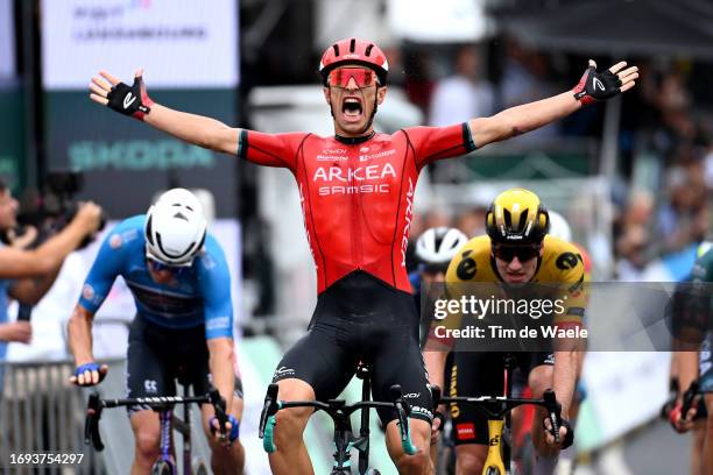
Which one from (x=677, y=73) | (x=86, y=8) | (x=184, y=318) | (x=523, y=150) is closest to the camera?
(x=184, y=318)

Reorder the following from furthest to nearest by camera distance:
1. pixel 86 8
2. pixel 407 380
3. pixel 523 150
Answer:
pixel 523 150
pixel 86 8
pixel 407 380

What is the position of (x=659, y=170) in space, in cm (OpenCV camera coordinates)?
(383, -85, 4172)

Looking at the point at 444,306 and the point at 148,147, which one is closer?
the point at 444,306

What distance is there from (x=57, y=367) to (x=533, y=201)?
5.72 m

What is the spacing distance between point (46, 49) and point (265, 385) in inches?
151

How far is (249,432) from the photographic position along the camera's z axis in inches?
1046

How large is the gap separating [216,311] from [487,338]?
5.77 feet

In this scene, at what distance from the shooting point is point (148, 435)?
2016cm

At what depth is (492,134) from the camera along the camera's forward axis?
61.3 ft

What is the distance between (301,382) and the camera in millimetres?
17672

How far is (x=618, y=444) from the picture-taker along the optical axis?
33.7 m

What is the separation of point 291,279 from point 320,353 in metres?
16.2

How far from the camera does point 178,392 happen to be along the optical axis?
23969mm

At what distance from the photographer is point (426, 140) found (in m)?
18.8

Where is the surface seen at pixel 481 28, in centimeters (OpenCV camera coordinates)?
(143, -239, 3781)

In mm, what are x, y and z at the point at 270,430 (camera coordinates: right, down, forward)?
(-441, 993, 17000)

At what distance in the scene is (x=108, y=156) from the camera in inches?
1166

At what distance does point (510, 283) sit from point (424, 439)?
2.02m

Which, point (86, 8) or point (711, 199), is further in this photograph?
point (711, 199)

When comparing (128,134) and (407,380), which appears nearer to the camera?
(407,380)

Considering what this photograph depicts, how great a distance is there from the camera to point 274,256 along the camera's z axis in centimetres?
3453

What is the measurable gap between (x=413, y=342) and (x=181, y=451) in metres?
5.74
